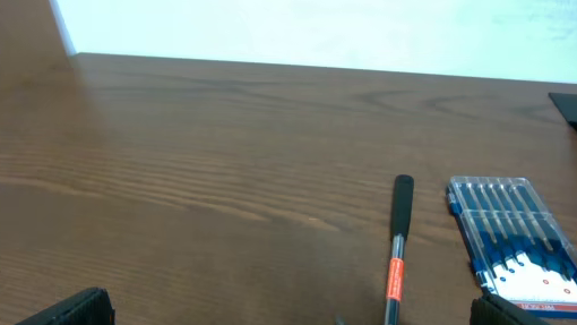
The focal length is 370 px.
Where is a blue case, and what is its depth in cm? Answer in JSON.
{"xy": [531, 270], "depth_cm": 26.3}
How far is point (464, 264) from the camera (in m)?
0.275
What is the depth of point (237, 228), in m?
0.312
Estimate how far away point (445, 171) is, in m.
0.367
